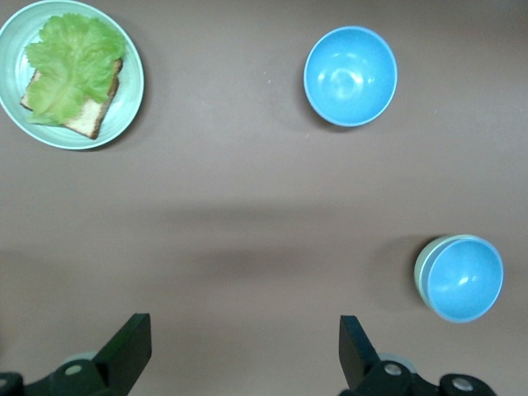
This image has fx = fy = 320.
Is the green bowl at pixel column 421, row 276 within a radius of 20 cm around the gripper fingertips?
No
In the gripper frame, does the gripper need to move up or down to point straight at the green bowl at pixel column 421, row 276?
Down
